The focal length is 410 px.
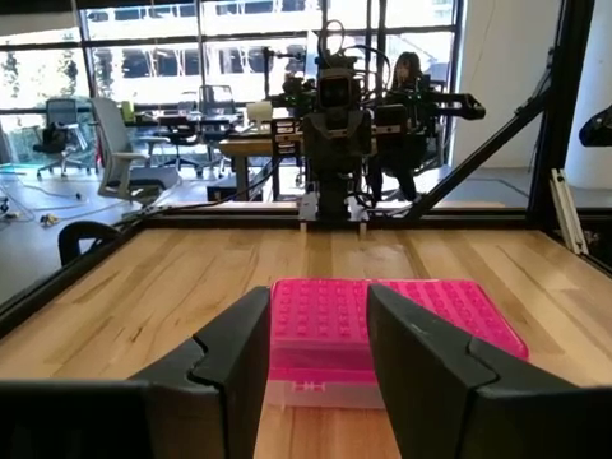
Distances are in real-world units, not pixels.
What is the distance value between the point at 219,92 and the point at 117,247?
12.782 feet

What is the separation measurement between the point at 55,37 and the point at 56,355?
16.377ft

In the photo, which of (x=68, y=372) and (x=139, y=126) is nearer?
(x=68, y=372)

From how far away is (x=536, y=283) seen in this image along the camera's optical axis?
1.800 ft

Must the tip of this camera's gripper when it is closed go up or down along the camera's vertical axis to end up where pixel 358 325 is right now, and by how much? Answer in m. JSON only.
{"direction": "down", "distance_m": 0.058}

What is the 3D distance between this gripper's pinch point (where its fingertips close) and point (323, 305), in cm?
26.4

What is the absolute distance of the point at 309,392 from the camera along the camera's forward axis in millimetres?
332

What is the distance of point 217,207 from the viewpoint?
857mm

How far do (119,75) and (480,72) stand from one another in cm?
368.0

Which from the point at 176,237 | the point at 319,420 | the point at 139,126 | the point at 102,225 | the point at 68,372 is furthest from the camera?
the point at 139,126

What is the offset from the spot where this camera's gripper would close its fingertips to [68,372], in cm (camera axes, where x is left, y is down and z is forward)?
(23.0, 11.6, 26.6)

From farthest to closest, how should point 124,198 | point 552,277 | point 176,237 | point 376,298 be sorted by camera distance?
point 124,198 → point 176,237 → point 552,277 → point 376,298

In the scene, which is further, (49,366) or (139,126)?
(139,126)

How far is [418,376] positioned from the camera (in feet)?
0.247

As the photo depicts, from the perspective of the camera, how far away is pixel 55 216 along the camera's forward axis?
11.926 feet

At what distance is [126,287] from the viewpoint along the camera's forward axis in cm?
54.5

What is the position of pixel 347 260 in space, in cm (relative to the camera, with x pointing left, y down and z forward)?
(-6.1, 4.7, 62.7)

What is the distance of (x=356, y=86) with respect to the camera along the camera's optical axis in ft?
1.894

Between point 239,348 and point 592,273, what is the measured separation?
64.8 centimetres

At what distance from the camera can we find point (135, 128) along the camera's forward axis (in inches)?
155.54

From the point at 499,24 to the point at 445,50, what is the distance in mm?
503

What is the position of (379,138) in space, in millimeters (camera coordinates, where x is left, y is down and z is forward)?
(-102, -128, 590)

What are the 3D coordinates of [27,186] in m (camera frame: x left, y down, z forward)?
(3.114, -0.479, 4.421)

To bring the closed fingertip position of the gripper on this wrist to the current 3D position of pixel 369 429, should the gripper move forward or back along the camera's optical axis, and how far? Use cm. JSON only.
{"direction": "forward", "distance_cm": 20.8}

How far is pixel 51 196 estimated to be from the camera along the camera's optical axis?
4098 millimetres

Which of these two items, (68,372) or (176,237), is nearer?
(68,372)

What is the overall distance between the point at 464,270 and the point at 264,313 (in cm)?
55.2
